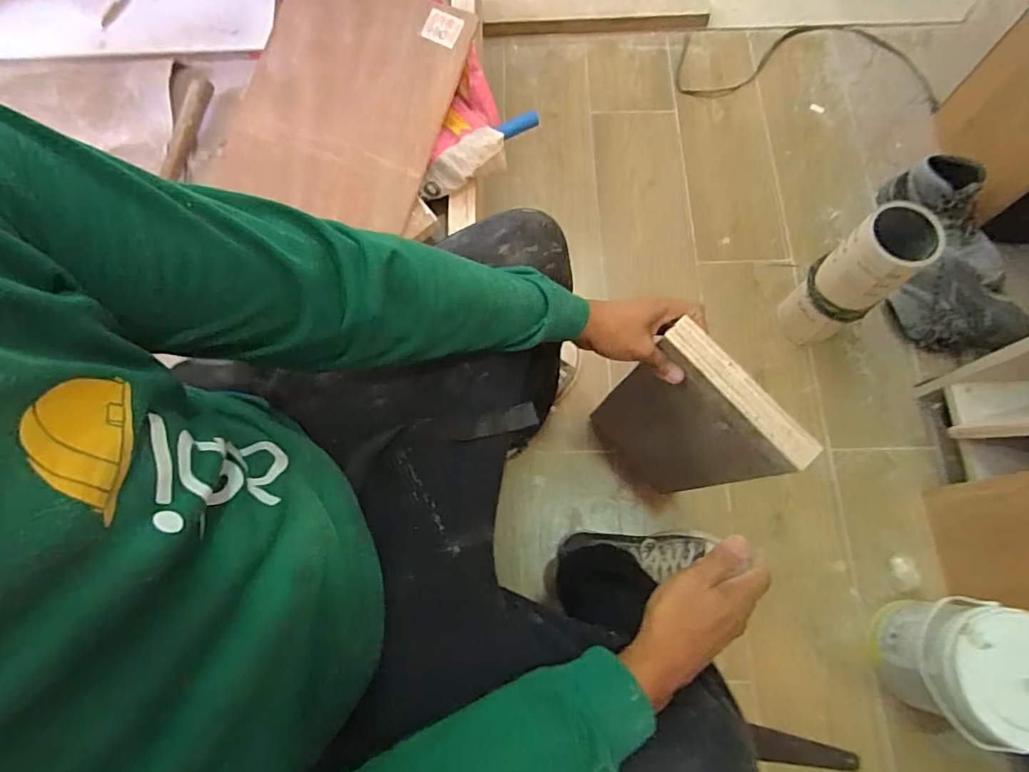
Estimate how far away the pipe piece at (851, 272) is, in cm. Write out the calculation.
Endpoints: (783, 333), (933, 215)
Actual size ~ 33.9 cm
Size in pixels = sqrt((933 - 783)**2 + (333 - 215)**2) = 191 px
Focal length ~ 540 px
Depth = focal length * actual size / size in pixels = 540 * 33.9 / 191 = 95.8 cm
